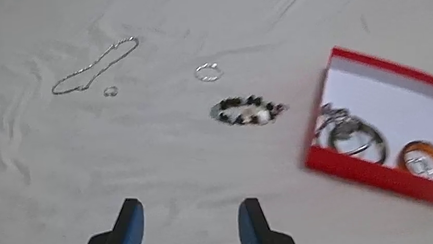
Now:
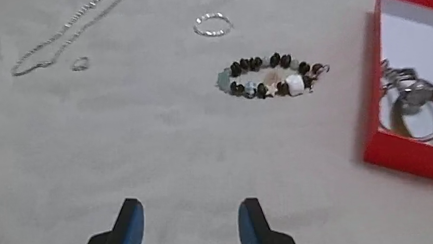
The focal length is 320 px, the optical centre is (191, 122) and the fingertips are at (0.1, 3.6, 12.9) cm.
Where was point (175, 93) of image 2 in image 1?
[180, 117]
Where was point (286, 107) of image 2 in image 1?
[256, 131]
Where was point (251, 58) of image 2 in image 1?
[234, 98]
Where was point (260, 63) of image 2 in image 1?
[240, 102]
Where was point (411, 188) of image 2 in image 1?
[340, 187]
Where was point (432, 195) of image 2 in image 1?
[356, 193]
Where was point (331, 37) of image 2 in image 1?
[292, 85]
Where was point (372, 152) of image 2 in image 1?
[311, 162]
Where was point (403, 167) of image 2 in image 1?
[334, 172]
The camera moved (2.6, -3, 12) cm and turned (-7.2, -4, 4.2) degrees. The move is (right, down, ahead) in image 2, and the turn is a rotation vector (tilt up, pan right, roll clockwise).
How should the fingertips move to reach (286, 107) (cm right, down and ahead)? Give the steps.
Match in image 1: (256, 131)
Lens distortion: small
With the camera's turn undone = (256, 131) rotated by (7.2, 4, -4.2) degrees = (279, 85)
Shift in y = 85 - 107 = -22 px
Pixels from centre = 85 - 122 = -37 px
Depth = (focal length × move down - pixels from centre × move ahead) / shift = (320 × (-3) - (-37) × 12) / (-22) = (-960 - (-444)) / (-22) = -516 / (-22) = 23.5 cm
Right of the camera ≈ 7.2 cm
Down from the camera ≈ -1.2 cm
Offset = (right, down, depth) - fingertips = (7.2, -1.2, 23.5) - (0.1, 3.6, 12.9) = (7.1, -4.8, 10.6) cm
Would the fingertips close on that exact spot? no
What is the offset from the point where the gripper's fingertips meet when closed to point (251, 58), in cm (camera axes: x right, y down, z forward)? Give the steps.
Match in image 1: (234, 98)
Lens distortion: small
With the camera's turn undone = (234, 98) rotated by (7.2, 4, -4.2) degrees = (255, 52)
Shift in y = 52 - 58 = -6 px, too small to triangulate
Depth ≈ 26.6 cm
Right of the camera ≈ 5.2 cm
Down from the camera ≈ -5.5 cm
Offset = (right, down, depth) - fingertips = (5.2, -5.5, 26.6) - (0.1, 3.6, 12.9) = (5.1, -9.1, 13.7) cm
Would the fingertips close on that exact spot? no
